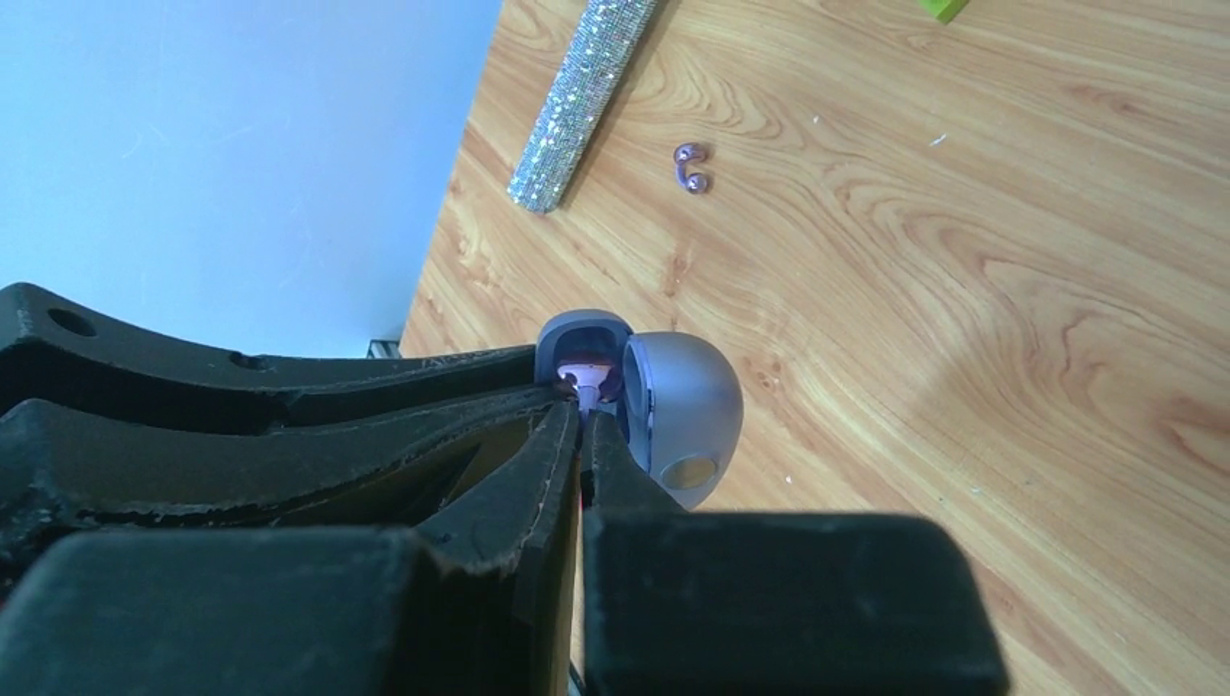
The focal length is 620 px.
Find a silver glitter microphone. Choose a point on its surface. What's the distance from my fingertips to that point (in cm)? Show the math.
Where the fingertips would meet: at (583, 420), depth ≈ 14.9 cm
Silver glitter microphone: at (604, 39), depth ≈ 39.1 cm
Forward = object depth - fingertip depth = 39.1 - 14.9 = 24.2 cm
Right of the fingertips ≈ 0.3 cm
Down from the fingertips ≈ -21.0 cm
Total distance = √(forward² + right² + down²) = √(24.2² + 0.3² + (-21.0)²) = 32.0 cm
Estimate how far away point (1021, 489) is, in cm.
24.3
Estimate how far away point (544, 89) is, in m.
0.496
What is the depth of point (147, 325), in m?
0.613
